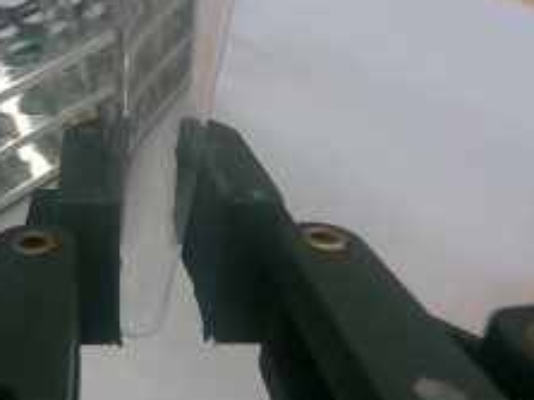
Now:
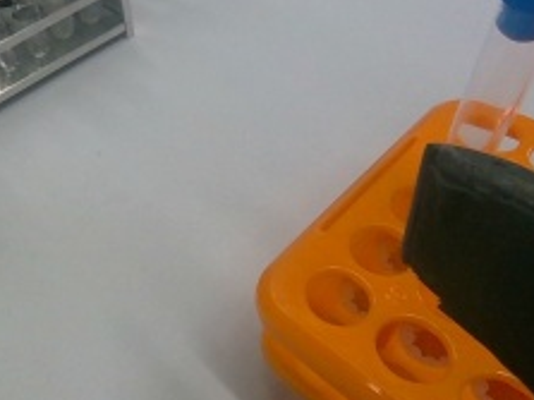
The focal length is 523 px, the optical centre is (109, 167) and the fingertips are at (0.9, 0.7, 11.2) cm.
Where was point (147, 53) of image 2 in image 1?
[231, 109]
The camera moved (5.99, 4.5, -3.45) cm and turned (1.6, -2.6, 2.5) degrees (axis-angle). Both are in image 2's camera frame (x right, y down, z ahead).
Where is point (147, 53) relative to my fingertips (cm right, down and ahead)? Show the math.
In image 1: (231, 109)
Lens distortion: small
Without the rotation = (231, 109) rotated by (-1.6, 2.6, -2.5) degrees = (254, 117)
Disparity in x = 254 − 147 = 107 px
Pixels from centre = 254 − 109 = 145 px
Depth = (focal length × move right − pixels from centre × move ahead) ÷ disparity = (523 × 5.99 − 145 × (-3.45)) ÷ 107 = (3132.77 − (-500.25)) ÷ 107 = 3633.02 ÷ 107 = 34.0 cm
Right of the camera = (x − centre x) × depth ÷ focal length = (147 − 109) × 34.0 ÷ 523 = 2.5 cm
Down from the camera = (y − centre y) × depth ÷ focal length = (53 − 167) × 34.0 ÷ 523 = -7.4 cm
Offset = (right, down, depth) − fingertips = (2.5, -7.4, 34.0) − (0.9, 0.7, 11.2) = (1.6, -8.1, 22.8) cm
Is that point where the fingertips would close? no
